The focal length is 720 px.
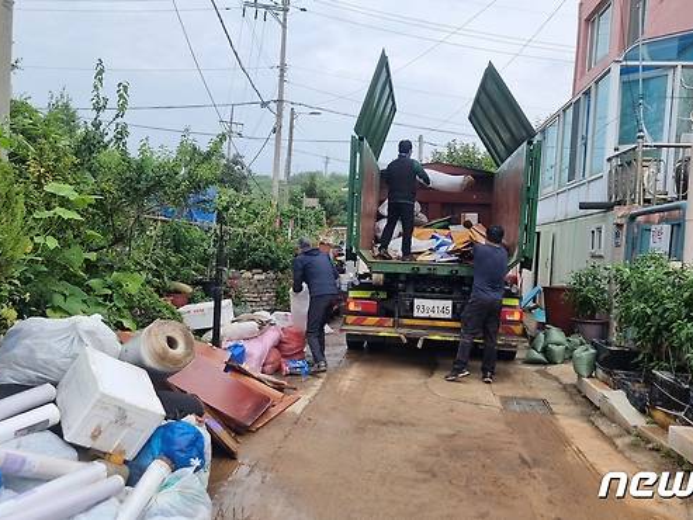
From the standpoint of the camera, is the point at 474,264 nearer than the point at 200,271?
Yes

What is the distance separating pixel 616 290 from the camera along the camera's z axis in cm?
806

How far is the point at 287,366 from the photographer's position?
7.94 meters

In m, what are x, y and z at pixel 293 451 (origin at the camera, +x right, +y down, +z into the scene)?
(-0.37, 1.34, 5.01)

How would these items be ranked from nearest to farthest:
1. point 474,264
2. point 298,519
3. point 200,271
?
point 298,519, point 474,264, point 200,271

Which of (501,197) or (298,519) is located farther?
(501,197)

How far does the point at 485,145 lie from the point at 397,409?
6.90 meters

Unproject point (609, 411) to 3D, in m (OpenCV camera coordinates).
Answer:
(2.30, 1.33, 6.38)

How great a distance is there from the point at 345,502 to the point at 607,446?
250 cm

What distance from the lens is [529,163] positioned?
855cm

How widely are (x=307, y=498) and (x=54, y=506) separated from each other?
1.67 metres

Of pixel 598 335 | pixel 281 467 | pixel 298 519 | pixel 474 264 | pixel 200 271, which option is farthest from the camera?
pixel 200 271

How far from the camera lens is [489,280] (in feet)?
25.9

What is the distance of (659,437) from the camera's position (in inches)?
208

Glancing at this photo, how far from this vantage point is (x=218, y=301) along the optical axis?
7485 millimetres

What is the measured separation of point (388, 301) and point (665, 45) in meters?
7.47

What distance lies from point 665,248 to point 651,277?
2.43 meters

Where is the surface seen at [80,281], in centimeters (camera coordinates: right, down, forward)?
(-224, 18, 603)

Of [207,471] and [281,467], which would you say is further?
[281,467]

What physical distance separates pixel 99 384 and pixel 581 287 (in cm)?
798

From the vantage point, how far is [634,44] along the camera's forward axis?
13582 millimetres

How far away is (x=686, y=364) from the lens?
5562 mm

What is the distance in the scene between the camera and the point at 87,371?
3536 mm
